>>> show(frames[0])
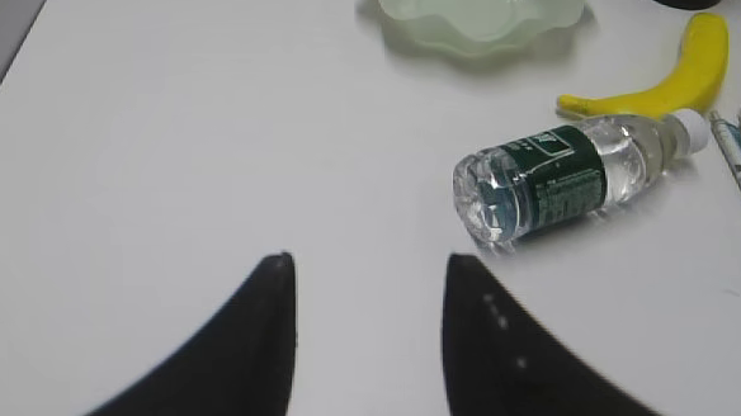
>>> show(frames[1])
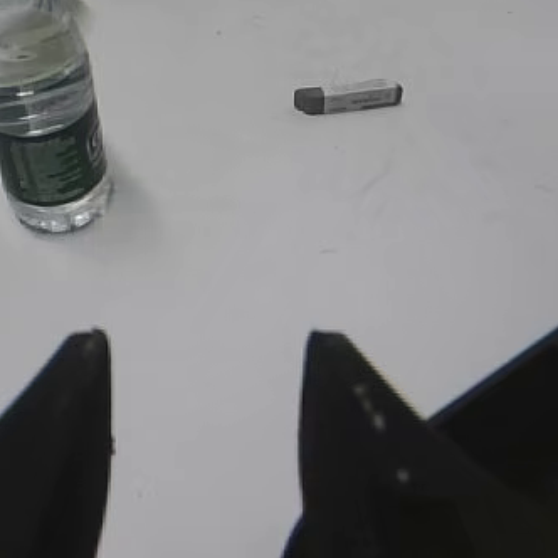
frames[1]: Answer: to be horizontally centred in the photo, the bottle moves right.
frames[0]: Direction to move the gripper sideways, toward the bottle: right.
